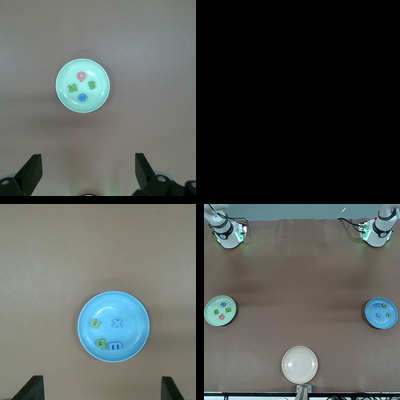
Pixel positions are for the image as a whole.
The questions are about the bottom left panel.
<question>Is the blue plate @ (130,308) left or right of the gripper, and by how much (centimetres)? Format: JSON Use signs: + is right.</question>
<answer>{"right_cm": 5.3}</answer>
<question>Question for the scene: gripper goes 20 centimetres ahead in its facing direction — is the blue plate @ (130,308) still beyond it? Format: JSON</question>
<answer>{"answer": true}</answer>
